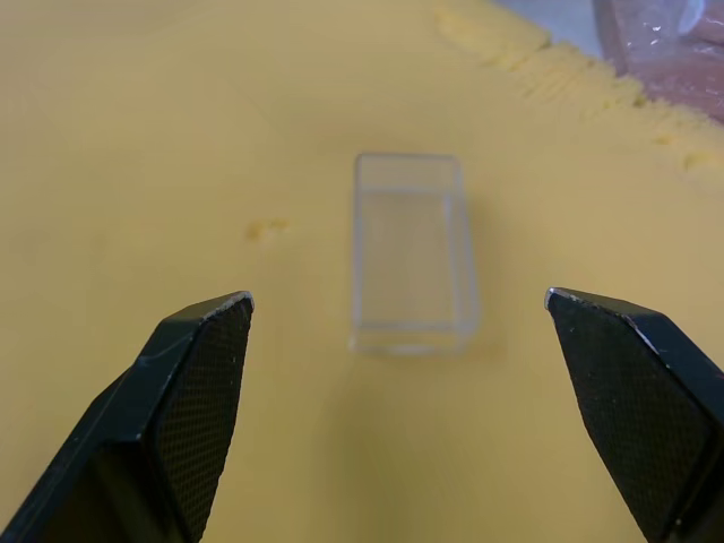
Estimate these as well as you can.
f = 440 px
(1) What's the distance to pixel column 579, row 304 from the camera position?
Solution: Close to 0.088 m.
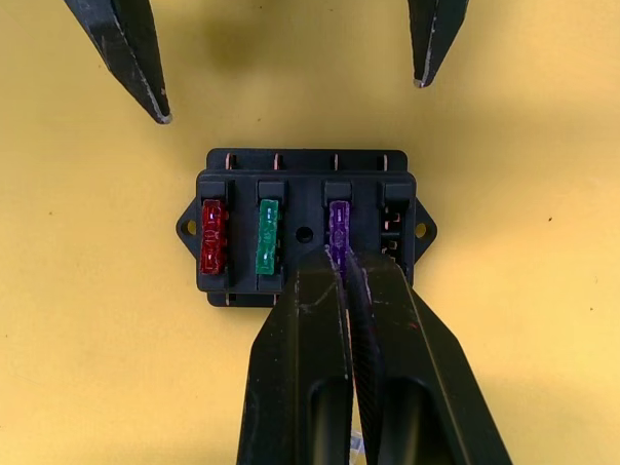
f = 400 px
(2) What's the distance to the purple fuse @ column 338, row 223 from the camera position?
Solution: Close to 0.117 m.
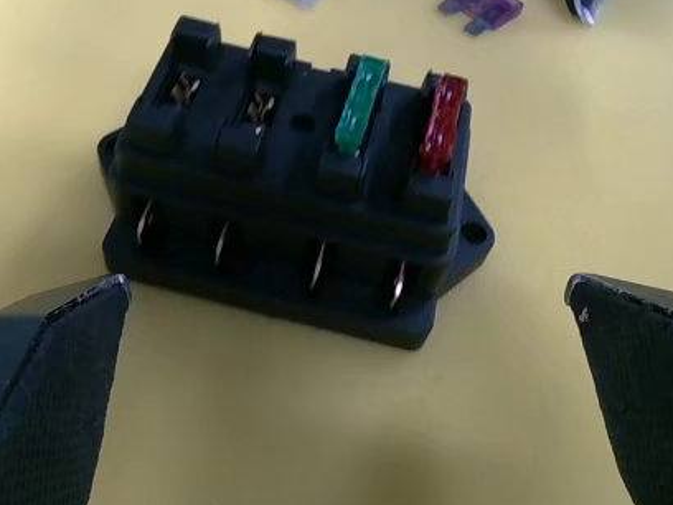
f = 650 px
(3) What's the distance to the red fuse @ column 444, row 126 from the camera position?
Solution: Close to 0.107 m.
